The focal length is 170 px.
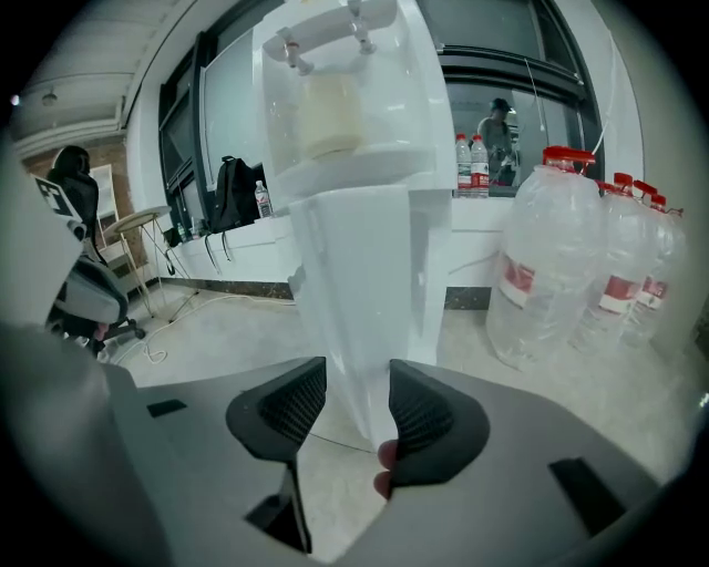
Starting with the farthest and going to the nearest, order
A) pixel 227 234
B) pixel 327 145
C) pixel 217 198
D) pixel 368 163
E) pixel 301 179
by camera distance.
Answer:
pixel 217 198 → pixel 227 234 → pixel 301 179 → pixel 368 163 → pixel 327 145

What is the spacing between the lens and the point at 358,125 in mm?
153

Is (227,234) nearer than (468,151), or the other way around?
(468,151)

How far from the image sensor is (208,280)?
1.00 m

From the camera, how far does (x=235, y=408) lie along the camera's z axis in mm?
37

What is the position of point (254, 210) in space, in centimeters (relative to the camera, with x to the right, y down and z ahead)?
(-61.2, -40.2, 88.9)

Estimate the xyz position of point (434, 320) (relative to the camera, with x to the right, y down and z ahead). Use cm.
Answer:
(16.8, 9.2, 32.7)

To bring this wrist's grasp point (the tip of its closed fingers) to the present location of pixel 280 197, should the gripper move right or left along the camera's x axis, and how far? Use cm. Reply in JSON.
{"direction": "left", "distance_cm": 11.9}

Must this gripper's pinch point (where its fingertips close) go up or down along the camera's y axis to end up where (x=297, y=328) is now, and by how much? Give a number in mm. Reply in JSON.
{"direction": "down", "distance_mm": 136}

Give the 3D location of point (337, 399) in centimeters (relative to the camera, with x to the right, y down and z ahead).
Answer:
(-4.0, 27.8, 33.0)

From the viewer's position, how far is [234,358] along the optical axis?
0.47 metres

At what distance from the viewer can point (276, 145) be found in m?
0.23

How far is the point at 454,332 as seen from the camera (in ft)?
1.50

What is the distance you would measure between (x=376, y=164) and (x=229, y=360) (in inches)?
26.92

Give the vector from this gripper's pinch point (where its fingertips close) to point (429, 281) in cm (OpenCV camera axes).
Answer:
(14.5, -4.4, 18.9)

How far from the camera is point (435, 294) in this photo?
0.30 m

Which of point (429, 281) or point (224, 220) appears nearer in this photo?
point (429, 281)

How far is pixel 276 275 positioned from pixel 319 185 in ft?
2.03

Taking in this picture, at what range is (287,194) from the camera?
248 mm

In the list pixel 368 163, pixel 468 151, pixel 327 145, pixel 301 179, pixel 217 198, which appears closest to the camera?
pixel 327 145

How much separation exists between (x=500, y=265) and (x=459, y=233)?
0.15m

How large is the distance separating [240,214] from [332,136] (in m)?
0.93

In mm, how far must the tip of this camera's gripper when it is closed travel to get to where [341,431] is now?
304

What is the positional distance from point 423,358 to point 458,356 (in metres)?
0.12

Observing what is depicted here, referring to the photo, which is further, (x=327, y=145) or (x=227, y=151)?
(x=227, y=151)

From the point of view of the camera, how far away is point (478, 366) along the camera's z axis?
34.3cm

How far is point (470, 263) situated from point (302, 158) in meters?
0.53
